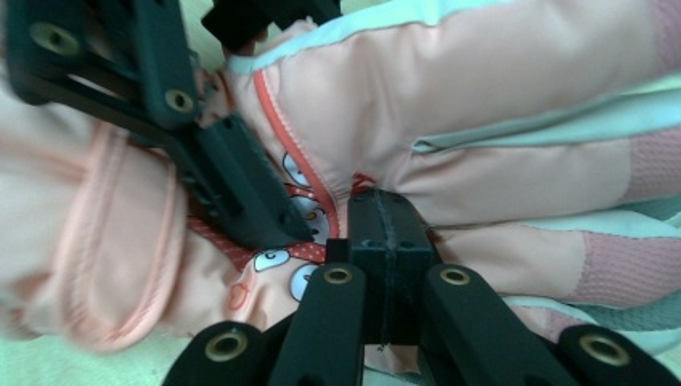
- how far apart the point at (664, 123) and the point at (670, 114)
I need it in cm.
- Just about 0.2 centimeters.
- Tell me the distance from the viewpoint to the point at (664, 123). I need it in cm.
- 7.9 centimeters.
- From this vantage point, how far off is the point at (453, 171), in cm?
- 9.4 centimeters.
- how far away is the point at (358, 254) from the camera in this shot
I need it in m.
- About 0.075 meters.
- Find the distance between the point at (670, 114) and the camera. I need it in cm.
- 7.9 centimeters from the camera.
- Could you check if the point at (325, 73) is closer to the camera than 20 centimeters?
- yes
